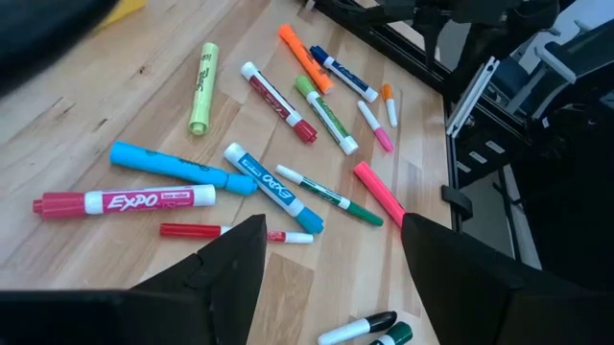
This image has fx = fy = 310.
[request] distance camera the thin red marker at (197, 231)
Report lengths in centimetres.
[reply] approximately 25.2 centimetres
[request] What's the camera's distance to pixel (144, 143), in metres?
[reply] approximately 0.275 metres
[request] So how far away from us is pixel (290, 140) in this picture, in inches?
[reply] approximately 14.2 inches
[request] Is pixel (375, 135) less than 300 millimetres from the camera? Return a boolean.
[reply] false
